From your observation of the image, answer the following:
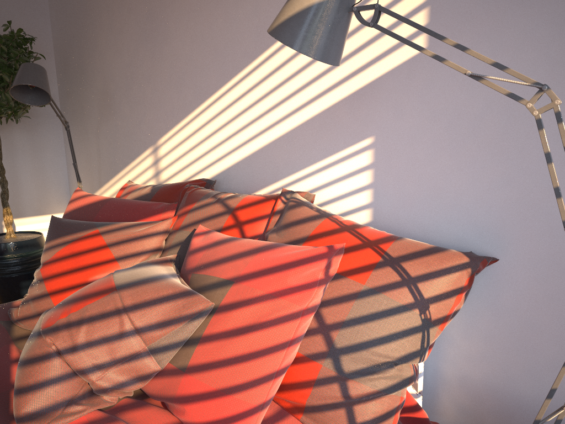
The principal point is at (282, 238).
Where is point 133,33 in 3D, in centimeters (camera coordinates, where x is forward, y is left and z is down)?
(285, 87, -119)

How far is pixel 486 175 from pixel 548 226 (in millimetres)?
225

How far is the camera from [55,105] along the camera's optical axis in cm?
287

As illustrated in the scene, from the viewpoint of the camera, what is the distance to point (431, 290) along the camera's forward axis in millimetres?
1371

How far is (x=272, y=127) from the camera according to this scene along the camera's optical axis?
6.87ft

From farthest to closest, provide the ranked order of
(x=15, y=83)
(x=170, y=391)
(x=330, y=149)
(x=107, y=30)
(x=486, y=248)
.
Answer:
(x=107, y=30) > (x=15, y=83) > (x=330, y=149) > (x=486, y=248) > (x=170, y=391)

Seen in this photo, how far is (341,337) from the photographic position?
53.4 inches

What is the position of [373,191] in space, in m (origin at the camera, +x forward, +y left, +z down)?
(1.76, -0.33, -0.17)

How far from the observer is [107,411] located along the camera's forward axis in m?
1.36

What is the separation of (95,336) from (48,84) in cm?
175

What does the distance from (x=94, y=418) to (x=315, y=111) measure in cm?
131

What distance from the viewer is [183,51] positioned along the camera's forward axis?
2498 millimetres

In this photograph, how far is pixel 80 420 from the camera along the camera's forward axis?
1.28 m

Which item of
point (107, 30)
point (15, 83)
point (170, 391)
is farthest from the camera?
point (107, 30)

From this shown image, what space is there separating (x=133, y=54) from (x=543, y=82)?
2.34 metres

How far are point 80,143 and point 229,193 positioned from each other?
7.11ft

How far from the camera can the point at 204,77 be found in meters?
2.40

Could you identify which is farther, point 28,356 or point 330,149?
point 330,149

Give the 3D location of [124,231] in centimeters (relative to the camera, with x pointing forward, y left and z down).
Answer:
(201, 65, -3)

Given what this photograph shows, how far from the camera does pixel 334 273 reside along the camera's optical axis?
4.40 ft

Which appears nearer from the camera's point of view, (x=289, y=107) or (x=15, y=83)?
(x=289, y=107)

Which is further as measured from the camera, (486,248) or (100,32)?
(100,32)

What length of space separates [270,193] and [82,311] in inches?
40.3
